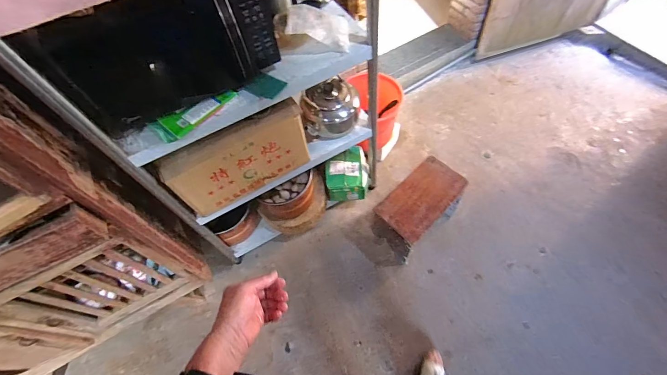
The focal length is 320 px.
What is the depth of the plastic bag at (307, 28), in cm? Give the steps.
Opposite edges: (274, 28), (349, 28)
Real span ~ 22.0 cm
Span in the image = 349 - 274 = 75 px
Depth = focal length * real span / span in the image = 320 * 22.0 / 75 = 93.9 cm
